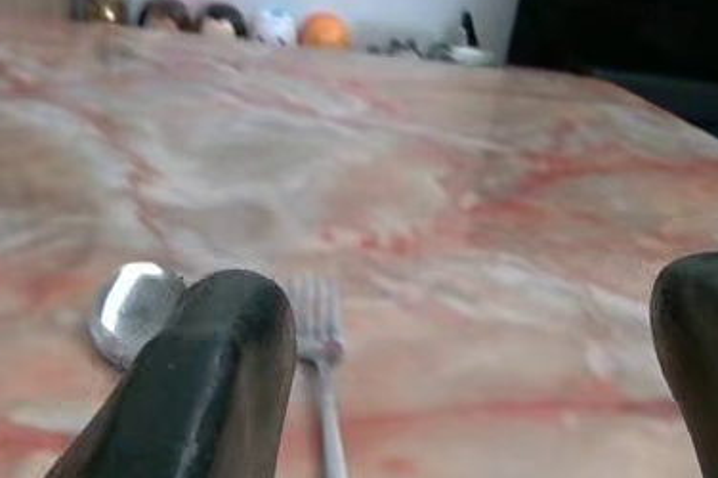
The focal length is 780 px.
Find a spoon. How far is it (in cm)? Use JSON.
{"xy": [134, 308], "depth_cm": 30.0}
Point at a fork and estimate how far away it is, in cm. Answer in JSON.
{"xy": [314, 295], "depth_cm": 35.7}
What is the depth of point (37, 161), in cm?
46.8
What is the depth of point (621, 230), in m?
0.498
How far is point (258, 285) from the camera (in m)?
0.092
